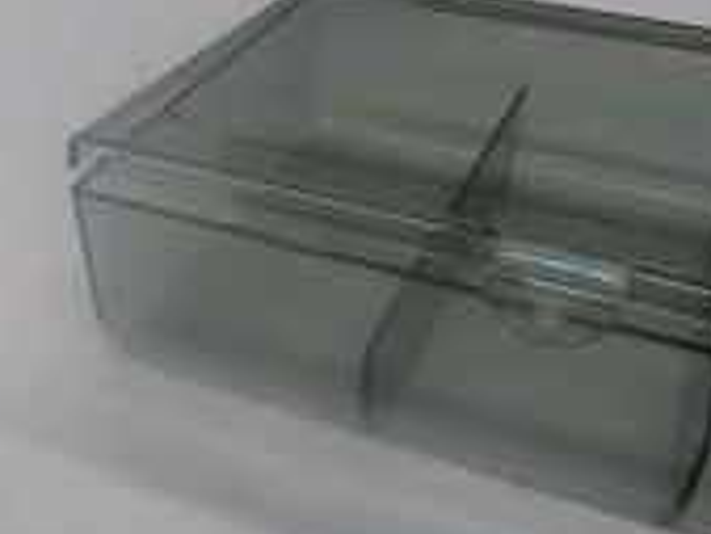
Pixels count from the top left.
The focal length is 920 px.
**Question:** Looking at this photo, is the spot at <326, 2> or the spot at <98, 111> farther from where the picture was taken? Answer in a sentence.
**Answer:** The farther one is the spot at <98, 111>.

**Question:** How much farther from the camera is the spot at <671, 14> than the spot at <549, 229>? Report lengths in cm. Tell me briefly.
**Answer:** Something like 13.7 centimetres.

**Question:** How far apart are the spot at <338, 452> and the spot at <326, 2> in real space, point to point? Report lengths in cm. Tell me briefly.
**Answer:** Somewhere around 13.1 centimetres.

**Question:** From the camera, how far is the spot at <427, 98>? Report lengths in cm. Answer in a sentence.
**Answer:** It's 26.4 centimetres away.

